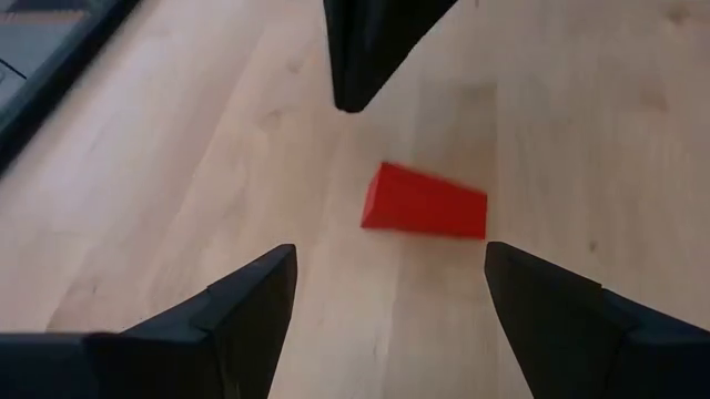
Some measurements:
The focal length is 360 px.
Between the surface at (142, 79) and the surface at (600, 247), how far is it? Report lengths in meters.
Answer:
0.350 meters
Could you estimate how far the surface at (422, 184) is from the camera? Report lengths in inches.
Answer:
7.2 inches
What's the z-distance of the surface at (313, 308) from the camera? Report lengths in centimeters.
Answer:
17.8 centimeters
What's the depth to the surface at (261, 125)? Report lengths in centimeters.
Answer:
25.0 centimeters
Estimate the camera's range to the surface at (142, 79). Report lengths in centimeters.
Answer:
30.2 centimeters
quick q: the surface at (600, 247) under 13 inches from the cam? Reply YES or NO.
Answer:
YES
